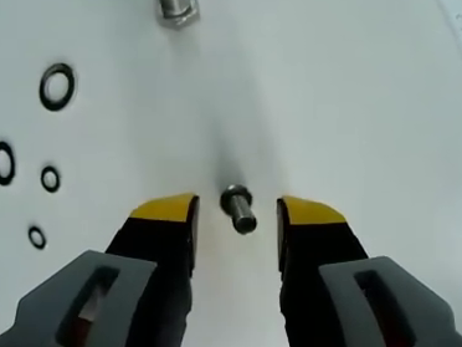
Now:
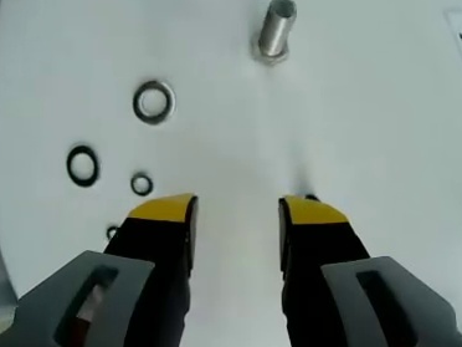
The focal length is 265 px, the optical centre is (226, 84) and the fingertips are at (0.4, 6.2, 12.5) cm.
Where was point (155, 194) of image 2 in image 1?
[64, 189]
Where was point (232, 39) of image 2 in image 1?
[139, 7]
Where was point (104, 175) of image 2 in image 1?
[19, 171]
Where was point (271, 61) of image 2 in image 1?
[176, 22]
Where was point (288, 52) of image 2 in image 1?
[197, 9]
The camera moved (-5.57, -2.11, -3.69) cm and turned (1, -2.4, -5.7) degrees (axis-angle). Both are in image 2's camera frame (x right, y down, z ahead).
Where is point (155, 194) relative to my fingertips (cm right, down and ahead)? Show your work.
Match in image 1: (64, 189)
Lens distortion: too large to triangulate
Depth by eye ≈ 18.3 cm
Right of the camera ≈ -5.4 cm
Down from the camera ≈ 8.3 cm
Offset = (right, down, depth) − fingertips = (-5.4, 8.3, 18.3) − (0.4, 6.2, 12.5) = (-5.8, 2.1, 5.8) cm
Is that point where the fingertips would close? no
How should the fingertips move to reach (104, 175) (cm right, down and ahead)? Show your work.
Match in image 1: (19, 171)
Lens distortion: too large to triangulate
Depth by eye ≈ 18.6 cm
Right of the camera ≈ -9.7 cm
Down from the camera ≈ 7.3 cm
Offset = (right, down, depth) − fingertips = (-9.7, 7.3, 18.6) − (0.4, 6.2, 12.5) = (-10.1, 1.1, 6.1) cm
Is that point where the fingertips would close? no
